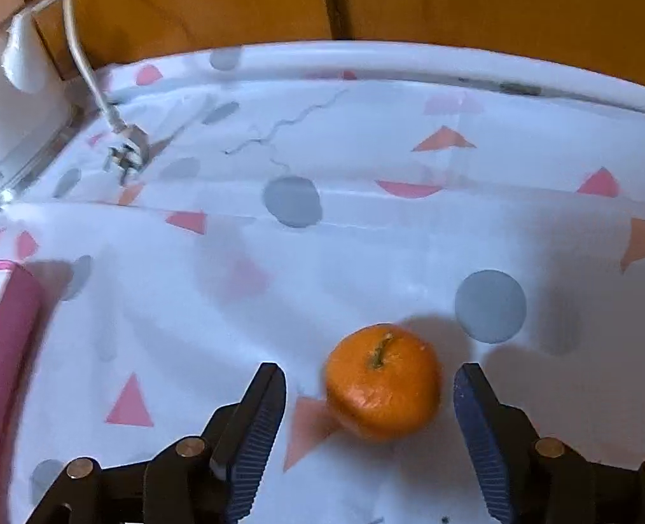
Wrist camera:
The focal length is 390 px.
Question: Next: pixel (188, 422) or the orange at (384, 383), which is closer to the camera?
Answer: the orange at (384, 383)

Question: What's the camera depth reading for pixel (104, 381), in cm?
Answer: 15.9 centimeters

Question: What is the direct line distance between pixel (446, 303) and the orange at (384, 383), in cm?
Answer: 5.5 centimeters

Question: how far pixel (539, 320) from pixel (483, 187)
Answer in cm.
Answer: 6.3 centimeters

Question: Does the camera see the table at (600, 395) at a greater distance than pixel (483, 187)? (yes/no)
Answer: no

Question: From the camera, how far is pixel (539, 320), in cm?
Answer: 14.0 centimeters

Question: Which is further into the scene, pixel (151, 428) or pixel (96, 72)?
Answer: pixel (96, 72)

